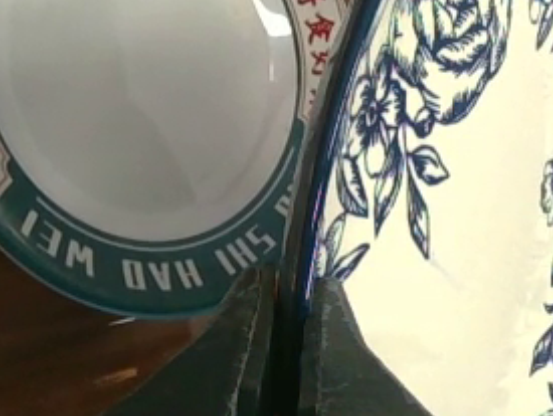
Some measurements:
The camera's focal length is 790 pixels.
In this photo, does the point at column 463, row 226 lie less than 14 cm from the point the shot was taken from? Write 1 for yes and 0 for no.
0

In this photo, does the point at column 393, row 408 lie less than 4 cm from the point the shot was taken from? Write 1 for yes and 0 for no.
0

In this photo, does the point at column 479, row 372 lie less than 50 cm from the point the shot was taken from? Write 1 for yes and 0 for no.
1

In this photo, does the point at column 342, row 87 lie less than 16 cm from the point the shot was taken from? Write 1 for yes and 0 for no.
1

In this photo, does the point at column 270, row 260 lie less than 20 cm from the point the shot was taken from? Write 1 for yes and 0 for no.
0

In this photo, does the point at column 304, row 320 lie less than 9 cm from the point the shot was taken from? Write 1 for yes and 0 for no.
0

